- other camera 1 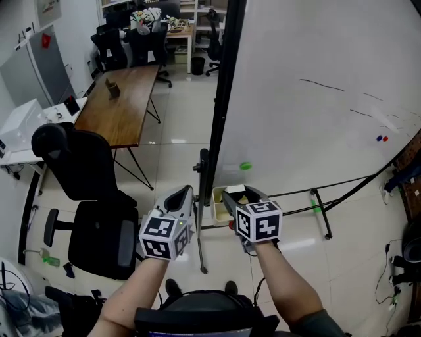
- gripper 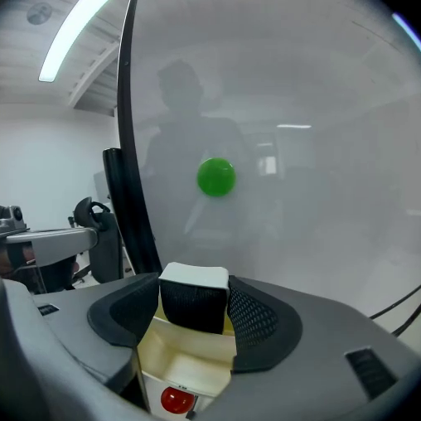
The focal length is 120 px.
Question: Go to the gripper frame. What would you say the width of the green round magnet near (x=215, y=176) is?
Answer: approx. 3.1 centimetres

